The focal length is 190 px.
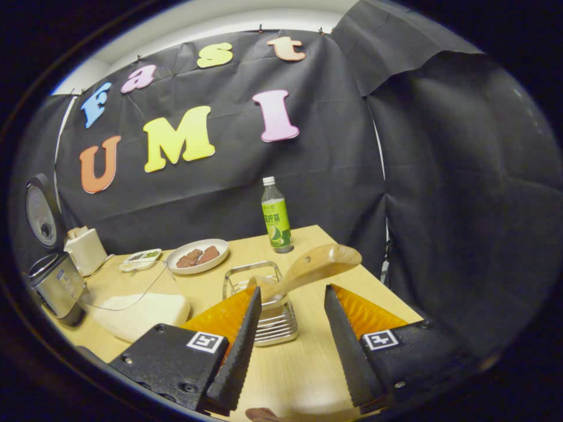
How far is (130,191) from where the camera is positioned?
2.111 feet

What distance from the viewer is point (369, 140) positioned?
0.727 meters

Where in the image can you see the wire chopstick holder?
[264,313]

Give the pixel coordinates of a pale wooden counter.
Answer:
(317, 363)

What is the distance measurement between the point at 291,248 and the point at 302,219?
324 mm

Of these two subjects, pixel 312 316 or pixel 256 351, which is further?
pixel 312 316

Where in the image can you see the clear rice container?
[138,305]

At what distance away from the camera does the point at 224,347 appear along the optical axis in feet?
0.196

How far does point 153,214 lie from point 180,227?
151mm

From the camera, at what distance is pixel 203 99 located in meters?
0.668

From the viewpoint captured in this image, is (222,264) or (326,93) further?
(326,93)

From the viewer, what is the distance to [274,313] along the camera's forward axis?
0.572 ft

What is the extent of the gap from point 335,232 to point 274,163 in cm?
42.6

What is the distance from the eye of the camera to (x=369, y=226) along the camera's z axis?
0.810 meters

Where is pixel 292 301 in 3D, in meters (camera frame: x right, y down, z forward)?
(0.016, 0.160, 0.262)

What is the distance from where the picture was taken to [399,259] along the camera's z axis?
0.773m

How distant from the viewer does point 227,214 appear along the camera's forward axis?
768 millimetres

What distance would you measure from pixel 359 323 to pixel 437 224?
70.2cm

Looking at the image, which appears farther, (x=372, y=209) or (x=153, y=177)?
(x=372, y=209)

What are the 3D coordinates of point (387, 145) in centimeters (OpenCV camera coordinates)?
(45.8, -32.6, 67.3)

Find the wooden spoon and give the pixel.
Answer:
(311, 268)
